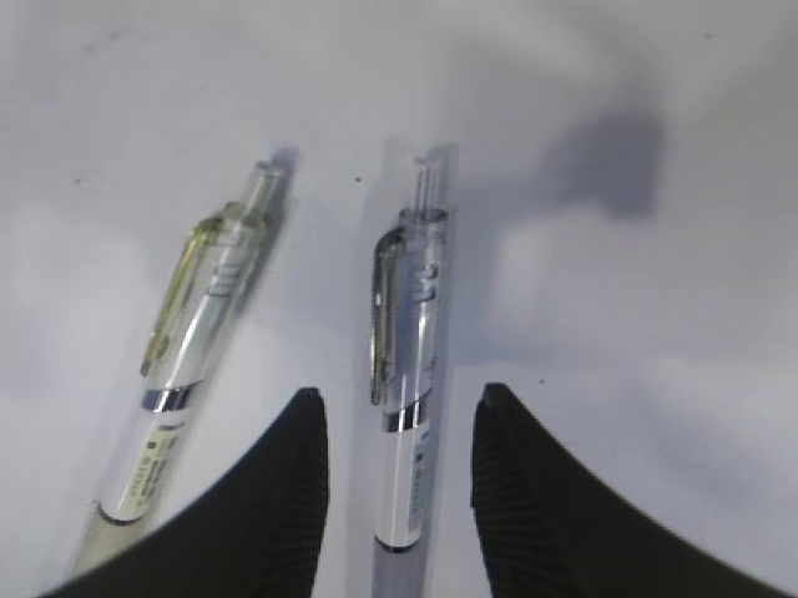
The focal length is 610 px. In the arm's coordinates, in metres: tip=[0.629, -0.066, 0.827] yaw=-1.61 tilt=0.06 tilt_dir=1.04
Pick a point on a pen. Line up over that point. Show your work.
Pen: at (408, 273)
Going straight down, the gripper lands at: (398, 353)
Gap right in the picture ≈ 0.002 m
Gap up in the picture ≈ 0.019 m
Picture right, in the arm's axes = (cos(yaw), sin(yaw)) = (cos(-1.61), sin(-1.61)) = (-0.039, -0.999)
Picture up, in the arm's axes = (-sin(yaw), cos(yaw)) = (0.999, -0.039)
Move = gap right * picture right + gap up * picture up = 0.002 * (-0.039, -0.999) + 0.019 * (0.999, -0.039) = (0.019, -0.003) m
New position = tip + move = (0.629, -0.066) + (0.019, -0.003) = (0.648, -0.069) m
Length of the move = sqrt(0.019^2 + (-0.003)^2) = 0.019 m
Already lined up (within 0.02 m)? 0.019 < 0.02, so yes
